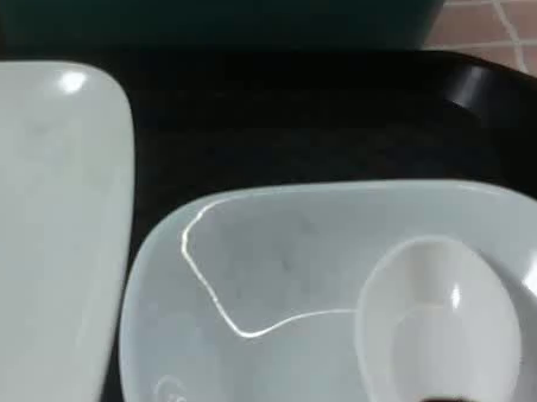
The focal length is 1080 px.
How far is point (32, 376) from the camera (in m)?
0.297
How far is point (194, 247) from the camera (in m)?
0.301
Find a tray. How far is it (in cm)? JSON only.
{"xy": [252, 120], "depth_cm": 39.9}
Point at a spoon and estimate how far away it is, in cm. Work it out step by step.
Location: (437, 321)
Edge pixels: (361, 374), (511, 302)
Span in the image = sqrt((511 - 361)^2 + (374 - 302)^2) = 166 px
Real span: about 4.4 cm
Distance from the camera = focal length * real span / span in the image = 1080 * 4.4 / 166 = 28.6 cm
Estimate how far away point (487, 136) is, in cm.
38.5
